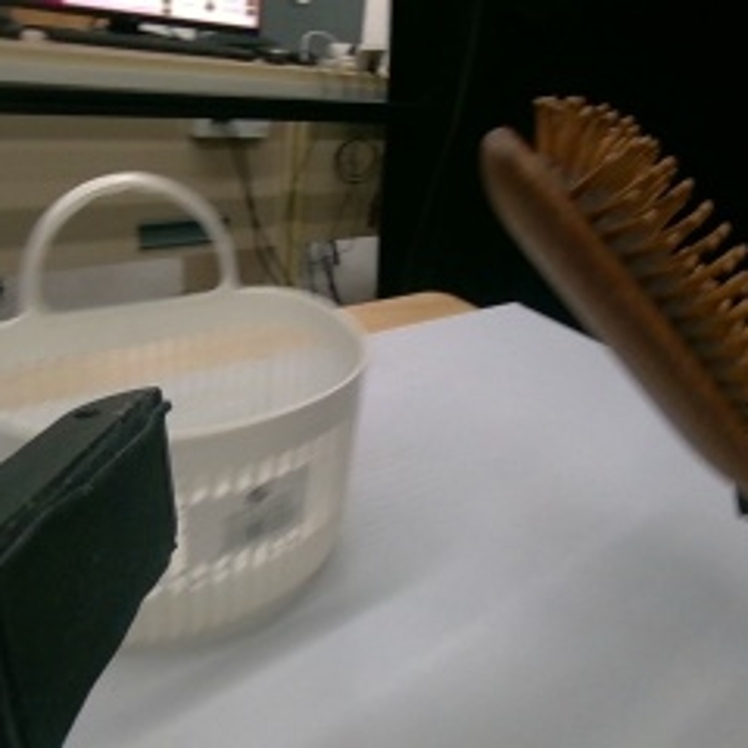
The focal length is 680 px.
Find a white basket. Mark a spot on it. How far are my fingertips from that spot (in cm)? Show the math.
Where the fingertips would meet: pixel (463, 418), depth ≈ 11.4 cm
White basket: pixel (213, 453), depth ≈ 22.5 cm
Ahead = object depth - fingertip depth = 22.5 - 11.4 = 11.1 cm
Right of the fingertips ≈ -7.4 cm
Down from the fingertips ≈ 1.9 cm
Distance = √(ahead² + right² + down²) = √(11.1² + (-7.4)² + 1.9²) = 13.5 cm
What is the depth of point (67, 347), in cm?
28.5
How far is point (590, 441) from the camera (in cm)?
44.3
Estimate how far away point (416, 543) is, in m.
0.33
